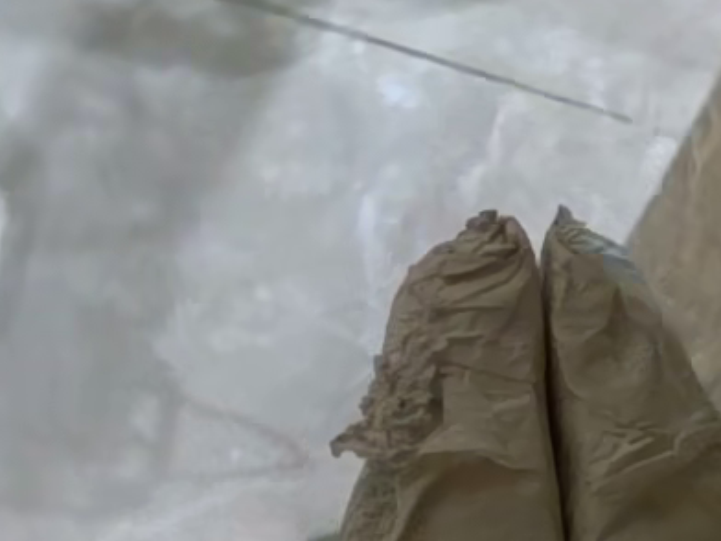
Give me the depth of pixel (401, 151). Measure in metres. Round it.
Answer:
Somewhere near 0.79 m.
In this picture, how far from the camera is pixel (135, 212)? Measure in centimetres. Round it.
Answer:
Maybe 81 cm.
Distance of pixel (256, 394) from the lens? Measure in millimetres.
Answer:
Pixel (256, 394) sits about 915 mm away.
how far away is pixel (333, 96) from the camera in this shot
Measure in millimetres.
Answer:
Its depth is about 765 mm.
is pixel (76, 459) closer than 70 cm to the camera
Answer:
nope
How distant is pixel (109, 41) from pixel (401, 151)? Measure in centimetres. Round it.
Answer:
I'd say 20 cm.
